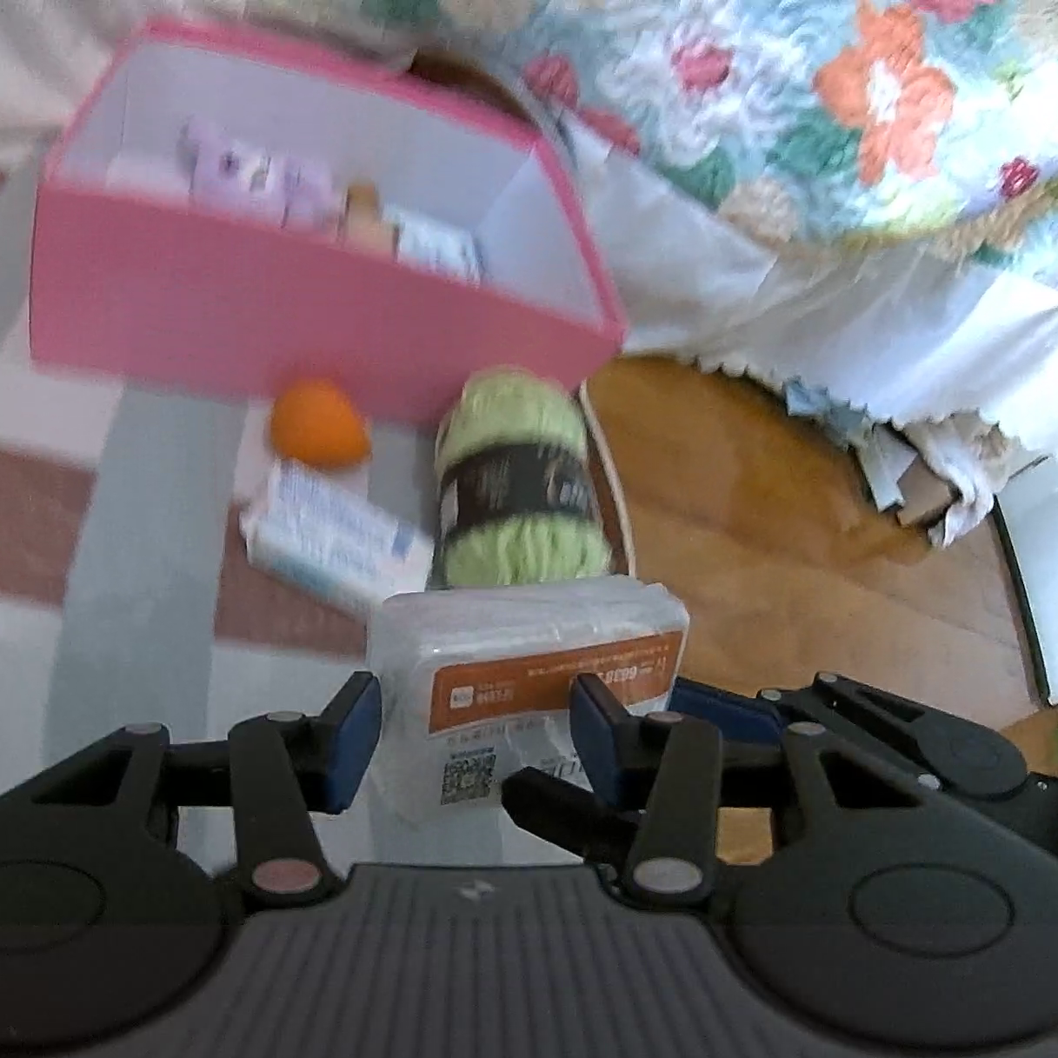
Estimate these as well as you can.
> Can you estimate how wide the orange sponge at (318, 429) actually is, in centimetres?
4.5 centimetres
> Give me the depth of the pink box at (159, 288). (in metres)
0.227 metres
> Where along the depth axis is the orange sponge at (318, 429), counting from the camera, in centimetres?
28.3 centimetres
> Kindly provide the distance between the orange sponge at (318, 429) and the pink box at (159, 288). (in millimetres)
96 millimetres
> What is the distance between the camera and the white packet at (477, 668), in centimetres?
13.8 centimetres
